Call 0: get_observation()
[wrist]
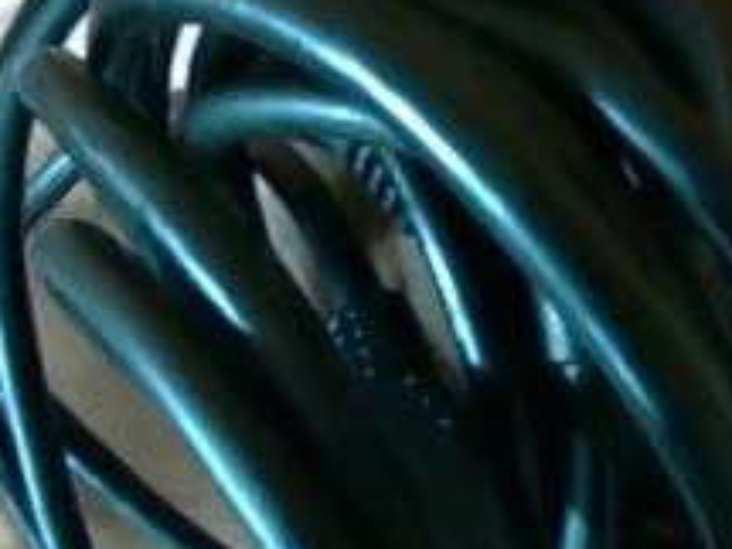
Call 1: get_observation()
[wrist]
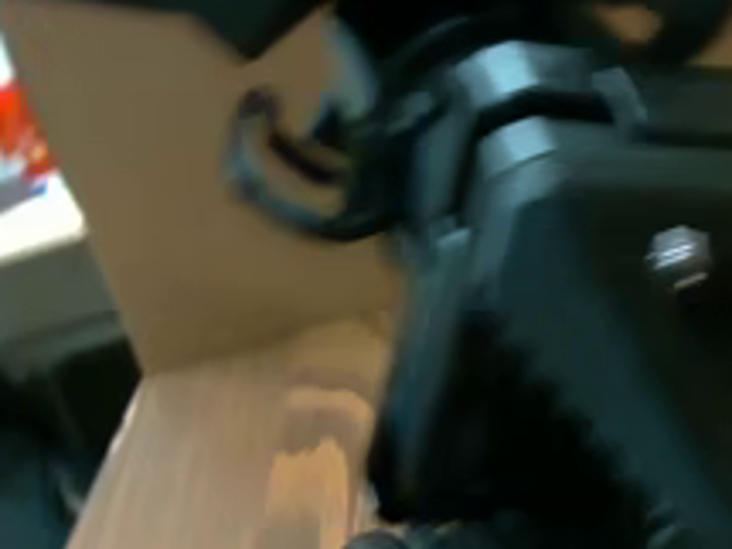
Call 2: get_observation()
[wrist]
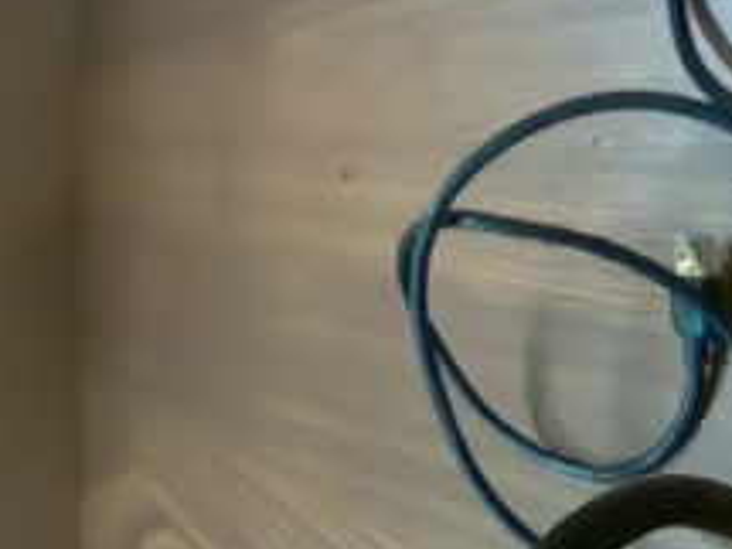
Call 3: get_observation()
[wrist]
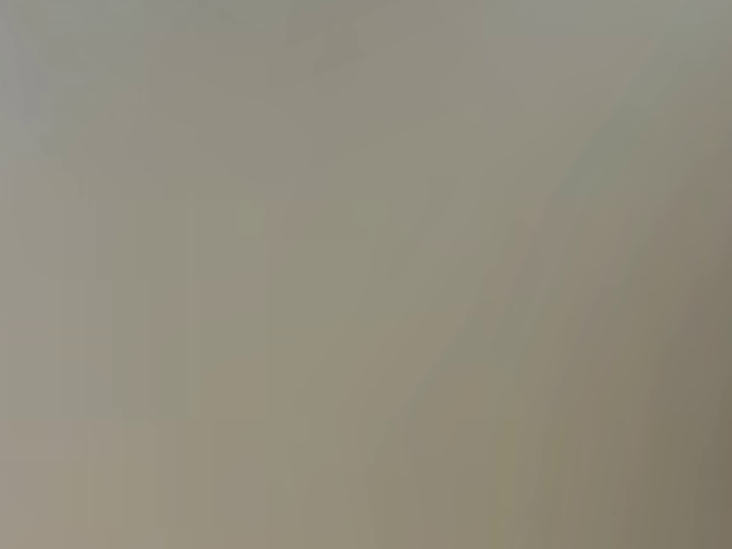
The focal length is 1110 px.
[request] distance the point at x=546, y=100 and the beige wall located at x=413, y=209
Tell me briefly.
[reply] Best guess: 93 millimetres.
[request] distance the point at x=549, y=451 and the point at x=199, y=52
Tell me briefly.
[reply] Roughly 299 millimetres.
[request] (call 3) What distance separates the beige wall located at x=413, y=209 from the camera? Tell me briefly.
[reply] Depth: 613 millimetres.
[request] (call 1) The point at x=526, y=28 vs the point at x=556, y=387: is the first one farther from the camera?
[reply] yes
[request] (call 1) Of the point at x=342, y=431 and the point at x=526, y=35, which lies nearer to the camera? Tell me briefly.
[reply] Looks like the point at x=526, y=35.
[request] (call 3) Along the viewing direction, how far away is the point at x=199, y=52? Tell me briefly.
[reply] About 592 millimetres from the camera.
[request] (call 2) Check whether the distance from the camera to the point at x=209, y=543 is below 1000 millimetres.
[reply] yes
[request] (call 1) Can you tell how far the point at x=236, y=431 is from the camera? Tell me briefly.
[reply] Looks like 813 millimetres.
